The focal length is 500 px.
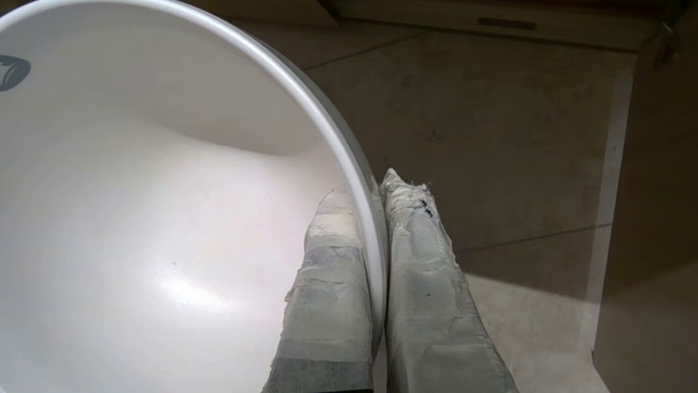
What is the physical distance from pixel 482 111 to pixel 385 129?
14.9 cm

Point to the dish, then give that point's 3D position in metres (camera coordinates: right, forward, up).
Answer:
(129,237), at (-0.071, 0.156, -0.013)

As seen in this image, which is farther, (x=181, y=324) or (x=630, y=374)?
(x=630, y=374)

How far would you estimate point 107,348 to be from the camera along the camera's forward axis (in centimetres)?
14.5

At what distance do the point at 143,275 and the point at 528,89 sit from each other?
2.235ft

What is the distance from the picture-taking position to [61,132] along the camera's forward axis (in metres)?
0.137

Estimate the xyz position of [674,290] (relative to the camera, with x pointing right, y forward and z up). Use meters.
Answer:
(0.286, 0.438, -0.082)

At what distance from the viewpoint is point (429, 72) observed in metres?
0.765

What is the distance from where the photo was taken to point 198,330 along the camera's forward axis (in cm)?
15.6

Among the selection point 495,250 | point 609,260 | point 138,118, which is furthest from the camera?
point 495,250

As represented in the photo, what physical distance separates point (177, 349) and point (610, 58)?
0.727 metres

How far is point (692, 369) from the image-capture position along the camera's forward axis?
0.388 m

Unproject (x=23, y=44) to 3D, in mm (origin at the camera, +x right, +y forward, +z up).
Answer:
(-72, 107, 34)

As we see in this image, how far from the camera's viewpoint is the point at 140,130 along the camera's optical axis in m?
0.148

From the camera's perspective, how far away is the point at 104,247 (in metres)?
0.152

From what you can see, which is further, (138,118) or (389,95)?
(389,95)

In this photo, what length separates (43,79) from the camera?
0.121 metres

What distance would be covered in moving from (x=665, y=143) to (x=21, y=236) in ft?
1.834
